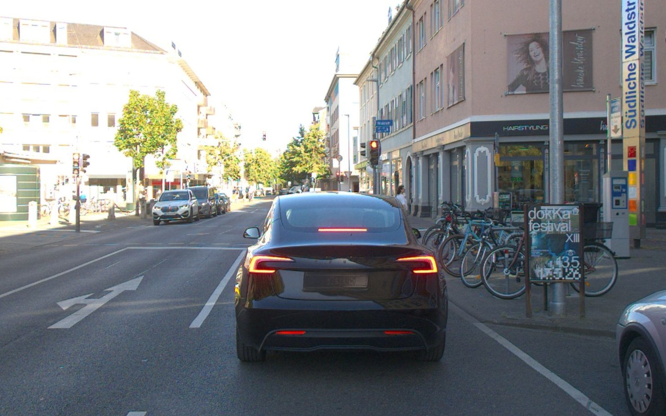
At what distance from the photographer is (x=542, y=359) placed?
6613 mm

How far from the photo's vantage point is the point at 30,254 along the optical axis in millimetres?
18907

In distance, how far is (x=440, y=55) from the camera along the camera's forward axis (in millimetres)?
33016

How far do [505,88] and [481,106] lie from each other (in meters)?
1.05

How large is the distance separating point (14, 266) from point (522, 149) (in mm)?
22580

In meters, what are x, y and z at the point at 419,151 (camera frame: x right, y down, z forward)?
(4.42, -2.79, 37.69)

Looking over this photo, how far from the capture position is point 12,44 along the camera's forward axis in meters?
77.0

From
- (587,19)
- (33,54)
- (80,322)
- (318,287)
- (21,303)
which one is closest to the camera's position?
(318,287)

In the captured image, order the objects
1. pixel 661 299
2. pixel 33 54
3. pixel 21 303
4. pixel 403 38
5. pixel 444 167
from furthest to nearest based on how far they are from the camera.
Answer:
pixel 33 54 > pixel 403 38 > pixel 444 167 > pixel 21 303 > pixel 661 299

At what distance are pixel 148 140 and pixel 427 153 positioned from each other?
17.9 metres

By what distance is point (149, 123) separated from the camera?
146 ft

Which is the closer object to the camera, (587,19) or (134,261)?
(134,261)

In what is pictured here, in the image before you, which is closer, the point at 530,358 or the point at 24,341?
the point at 530,358

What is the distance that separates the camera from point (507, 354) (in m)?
6.87

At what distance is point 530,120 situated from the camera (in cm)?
2678

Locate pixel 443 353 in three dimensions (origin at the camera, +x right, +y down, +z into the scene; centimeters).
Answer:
(96, 121, 644)

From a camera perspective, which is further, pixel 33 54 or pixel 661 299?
pixel 33 54

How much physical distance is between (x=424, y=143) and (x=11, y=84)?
5652cm

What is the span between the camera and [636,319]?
512cm

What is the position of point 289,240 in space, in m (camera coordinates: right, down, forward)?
(-0.35, 0.25, 5.94)

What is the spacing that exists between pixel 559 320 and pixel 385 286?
138 inches

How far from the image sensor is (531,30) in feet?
87.8

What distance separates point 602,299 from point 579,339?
242 cm
